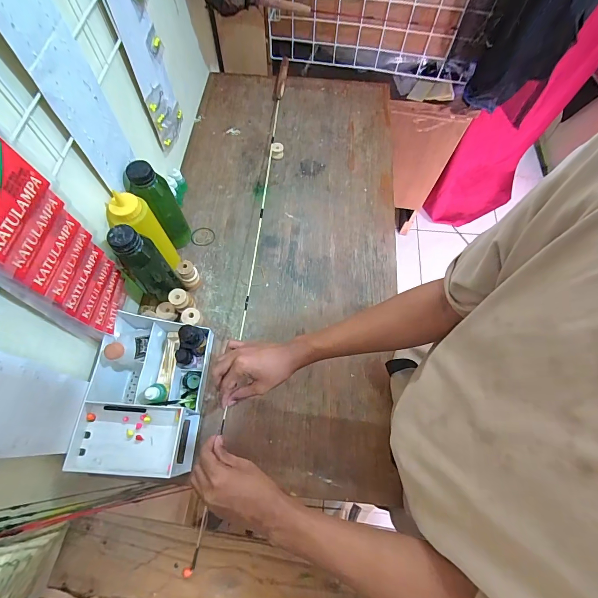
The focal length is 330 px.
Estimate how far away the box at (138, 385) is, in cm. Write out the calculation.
Edge pixels: (156, 318), (125, 477)
Real size: about 25.7 cm
Size in pixels = sqrt((156 - 125)^2 + (477 - 318)^2) = 162 px
Depth = focal length * real size / size in pixels = 330 * 25.7 / 162 = 52.4 cm
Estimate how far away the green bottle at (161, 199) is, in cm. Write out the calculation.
Edge pixels: (127, 164), (190, 239)
Real size: about 18.0 cm
Size in pixels = sqrt((190 - 127)^2 + (239 - 164)^2) = 98 px
Depth = focal length * real size / size in pixels = 330 * 18.0 / 98 = 60.6 cm
